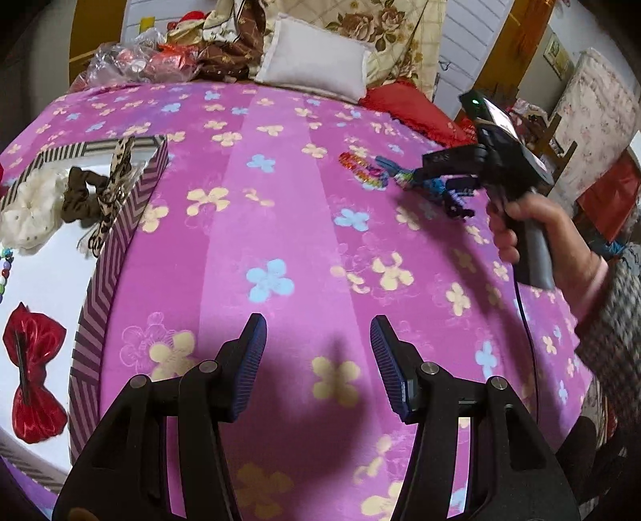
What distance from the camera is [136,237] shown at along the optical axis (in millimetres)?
171

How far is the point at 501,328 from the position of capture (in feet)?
0.75

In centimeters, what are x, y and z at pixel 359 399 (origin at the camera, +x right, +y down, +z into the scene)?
(2.9, 9.4, 14.7)

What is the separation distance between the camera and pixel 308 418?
0.13m

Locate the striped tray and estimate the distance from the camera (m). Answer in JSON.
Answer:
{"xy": [120, 225], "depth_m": 0.139}

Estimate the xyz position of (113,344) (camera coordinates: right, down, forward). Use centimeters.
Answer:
(-13.7, 5.6, 11.7)

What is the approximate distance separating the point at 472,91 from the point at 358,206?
0.20m

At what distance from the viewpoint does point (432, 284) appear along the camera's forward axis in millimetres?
237

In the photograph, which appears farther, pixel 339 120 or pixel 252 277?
pixel 339 120

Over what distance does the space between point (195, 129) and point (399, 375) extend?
1.281 feet

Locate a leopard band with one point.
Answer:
(114, 180)

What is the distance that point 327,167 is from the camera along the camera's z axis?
0.32 metres

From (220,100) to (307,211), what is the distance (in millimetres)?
370

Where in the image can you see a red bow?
[34,361]

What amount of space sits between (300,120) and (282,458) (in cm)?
48.6

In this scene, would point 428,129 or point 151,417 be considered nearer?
point 151,417

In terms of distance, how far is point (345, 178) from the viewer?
0.31m

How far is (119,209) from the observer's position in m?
0.14

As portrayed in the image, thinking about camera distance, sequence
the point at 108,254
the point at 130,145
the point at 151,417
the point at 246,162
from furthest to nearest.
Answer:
the point at 246,162 → the point at 130,145 → the point at 108,254 → the point at 151,417

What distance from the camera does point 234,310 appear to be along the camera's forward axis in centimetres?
16.3
